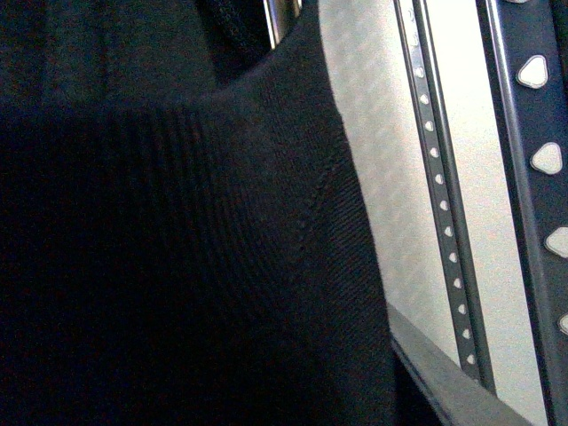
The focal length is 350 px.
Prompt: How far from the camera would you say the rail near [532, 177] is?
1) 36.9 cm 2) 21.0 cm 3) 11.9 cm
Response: 2

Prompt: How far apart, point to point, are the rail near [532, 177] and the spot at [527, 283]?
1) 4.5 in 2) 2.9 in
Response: 2

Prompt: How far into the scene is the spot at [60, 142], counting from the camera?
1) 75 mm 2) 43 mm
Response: 1

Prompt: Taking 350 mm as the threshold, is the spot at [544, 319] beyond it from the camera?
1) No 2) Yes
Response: 1

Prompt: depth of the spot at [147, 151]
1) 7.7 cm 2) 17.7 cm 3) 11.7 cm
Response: 1

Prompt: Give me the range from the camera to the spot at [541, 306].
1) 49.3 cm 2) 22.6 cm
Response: 2

